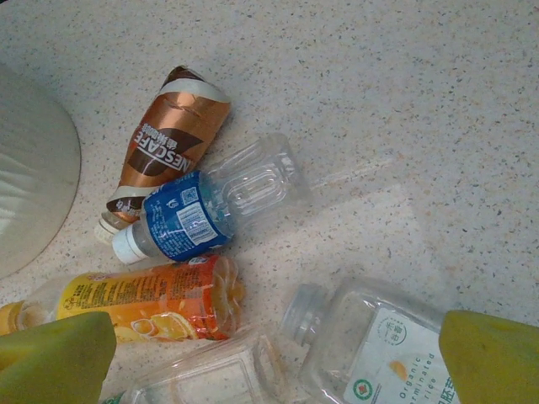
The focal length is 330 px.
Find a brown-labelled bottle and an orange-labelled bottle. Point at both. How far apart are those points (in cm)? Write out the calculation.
Brown-labelled bottle: pixel (173, 126), depth ≈ 26.0 cm
Orange-labelled bottle: pixel (143, 303), depth ≈ 22.7 cm
Gap in the image plane ≈ 13.1 cm
Depth gap = 26.0 - 22.7 = 3.3 cm
Straight-line distance = sqrt(gap in the image plane^2 + depth gap^2) = sqrt(13.1^2 + 3.3^2) = 13.5 cm
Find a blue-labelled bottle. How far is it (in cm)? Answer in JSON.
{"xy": [210, 206], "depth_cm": 23.4}
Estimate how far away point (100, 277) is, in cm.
25.5
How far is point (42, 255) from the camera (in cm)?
32.8
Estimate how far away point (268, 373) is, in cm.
23.9
